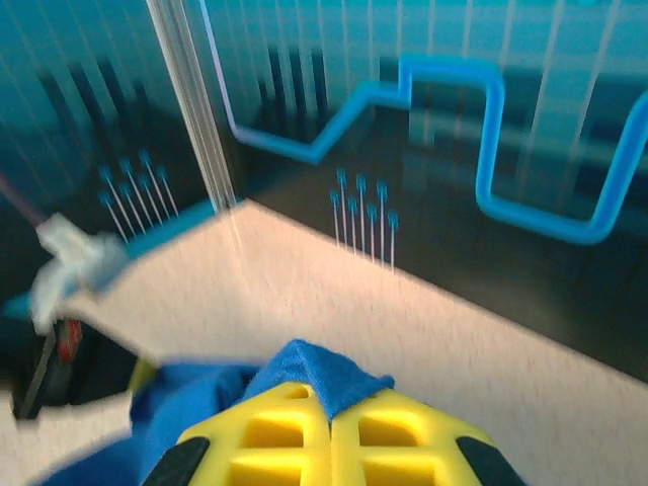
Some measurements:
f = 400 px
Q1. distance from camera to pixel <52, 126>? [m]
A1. 0.598 meters

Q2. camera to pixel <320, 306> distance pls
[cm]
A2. 54.4 centimeters

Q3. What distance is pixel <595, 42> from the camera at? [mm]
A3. 300 millimeters

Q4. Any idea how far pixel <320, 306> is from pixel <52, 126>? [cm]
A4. 49.2 centimeters

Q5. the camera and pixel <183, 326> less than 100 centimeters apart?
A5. Yes

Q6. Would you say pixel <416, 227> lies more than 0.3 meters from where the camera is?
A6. Yes

